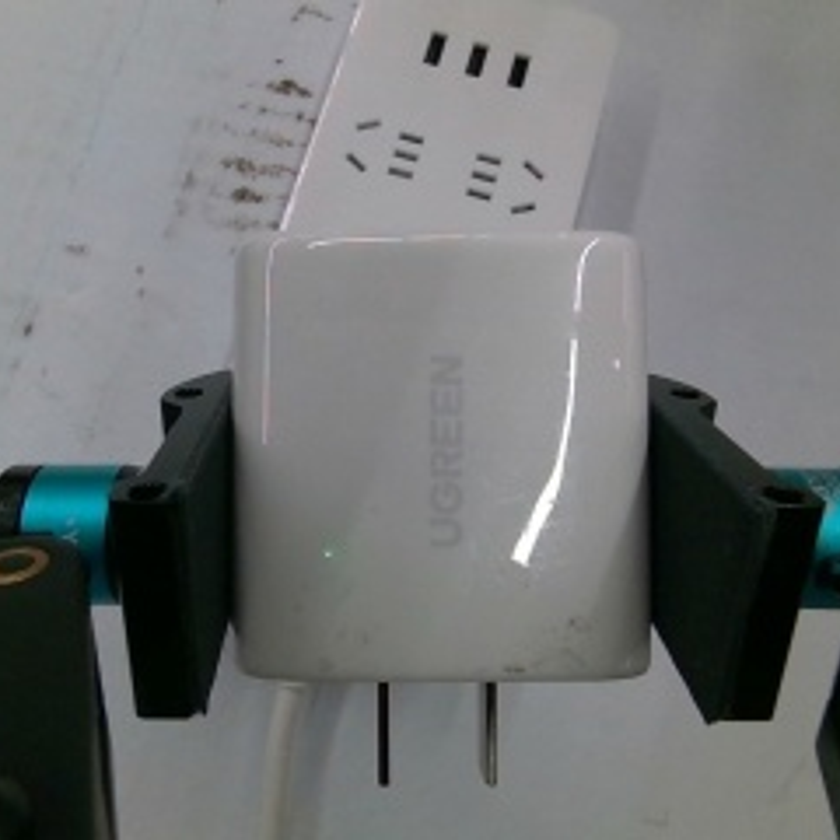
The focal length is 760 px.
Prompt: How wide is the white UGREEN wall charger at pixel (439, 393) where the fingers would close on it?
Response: About 5.0 centimetres

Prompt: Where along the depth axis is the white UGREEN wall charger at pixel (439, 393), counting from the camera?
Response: About 9.2 centimetres

